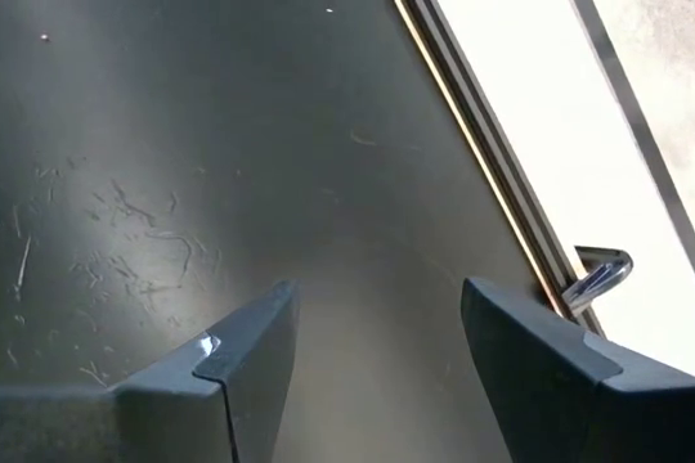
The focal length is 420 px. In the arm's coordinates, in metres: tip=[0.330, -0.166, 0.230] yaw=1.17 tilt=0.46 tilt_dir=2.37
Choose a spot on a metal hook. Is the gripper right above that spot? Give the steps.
Metal hook: at (591, 277)
Going straight down, the gripper lands at: (314, 273)
Offset right in the image ≈ 0.247 m
Offset up in the image ≈ -0.005 m
Image right, in the arm's axes = (cos(yaw), sin(yaw)) = (cos(1.17), sin(1.17)) = (0.390, 0.921)
Image up, in the arm's axes = (-sin(yaw), cos(yaw)) = (-0.921, 0.390)
Move = offset right × image right + offset up × image up = 0.247 × (0.390, 0.921) + (-0.005) × (-0.921, 0.390) = (0.101, 0.226) m
Goal = tip + move = (0.330, -0.166) + (0.101, 0.226) = (0.431, 0.060) m
Length of the move = √(0.101² + 0.226²) = 0.248 m
Lined up (within 0.02 m)? 0.248 ≥ 0.02, so no
